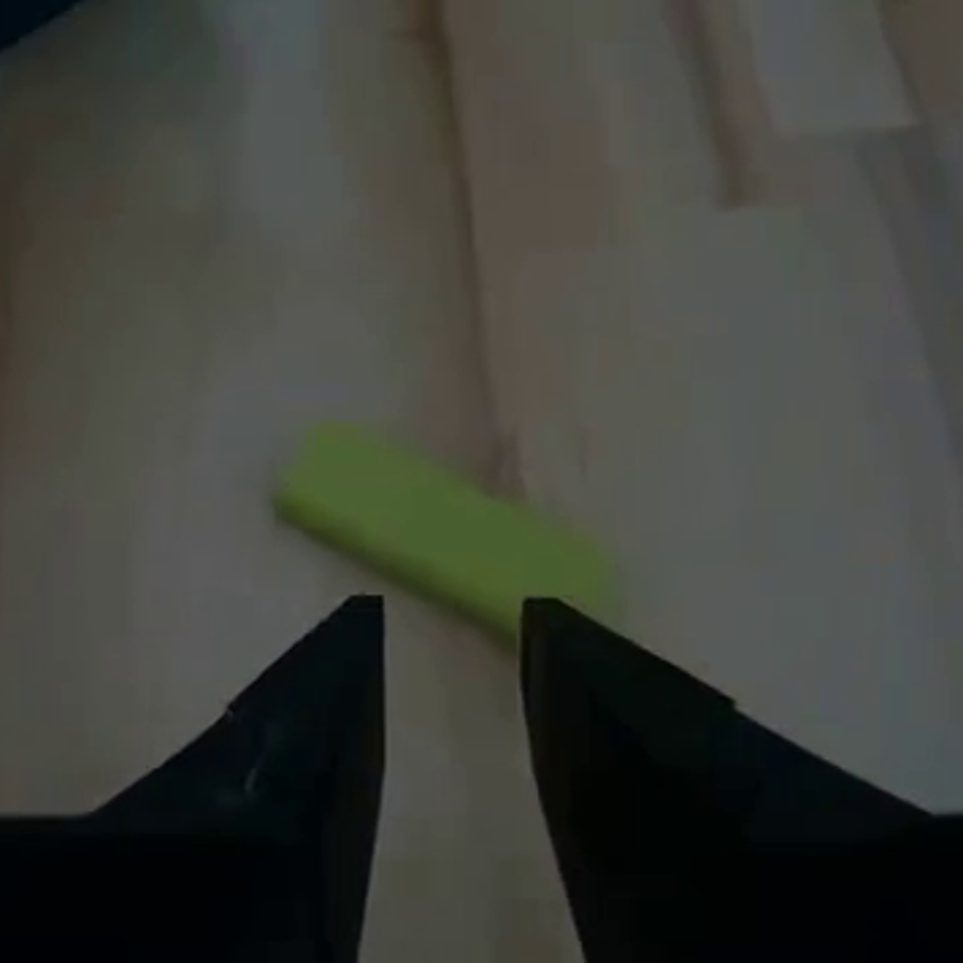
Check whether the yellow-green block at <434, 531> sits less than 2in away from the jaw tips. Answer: No
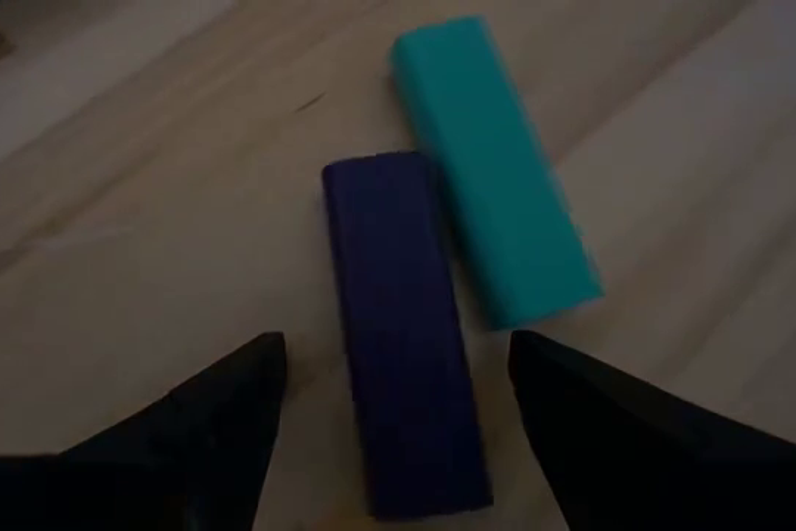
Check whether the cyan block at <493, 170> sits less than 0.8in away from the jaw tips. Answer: No
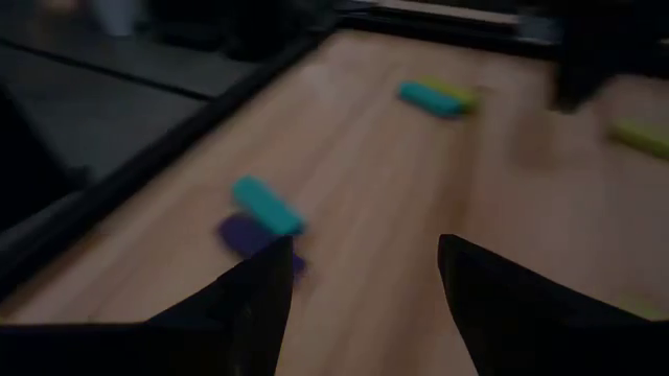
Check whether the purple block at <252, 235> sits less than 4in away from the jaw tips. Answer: No
